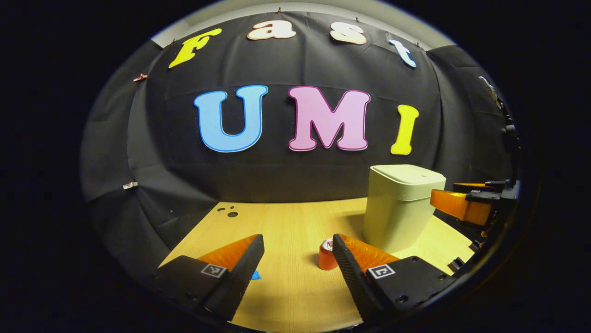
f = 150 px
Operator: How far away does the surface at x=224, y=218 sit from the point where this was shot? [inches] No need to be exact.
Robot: Around 24 in.
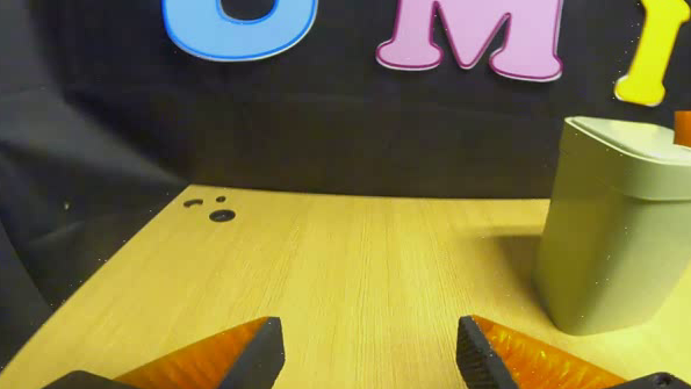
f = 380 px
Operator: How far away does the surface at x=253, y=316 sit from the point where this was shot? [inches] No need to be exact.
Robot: Around 18 in.
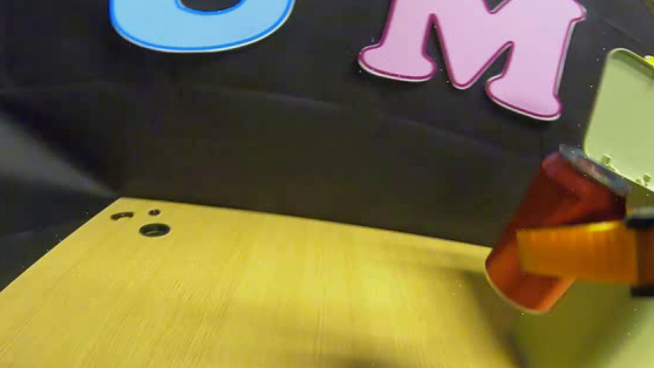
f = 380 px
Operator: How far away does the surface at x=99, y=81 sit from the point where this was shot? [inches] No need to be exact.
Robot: Around 21 in.
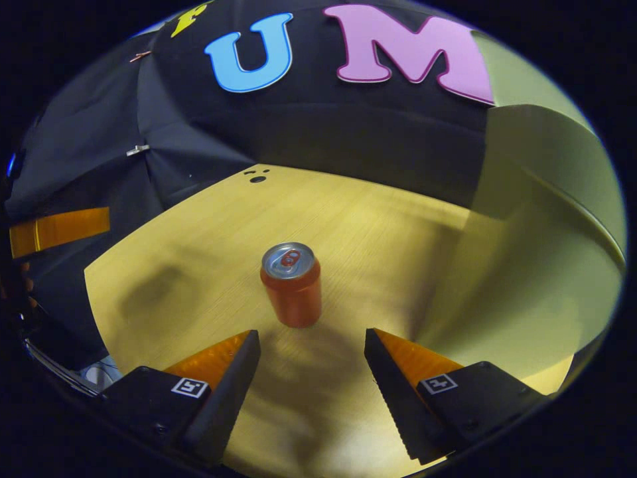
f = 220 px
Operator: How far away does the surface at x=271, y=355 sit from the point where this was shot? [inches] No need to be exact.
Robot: Around 9 in.
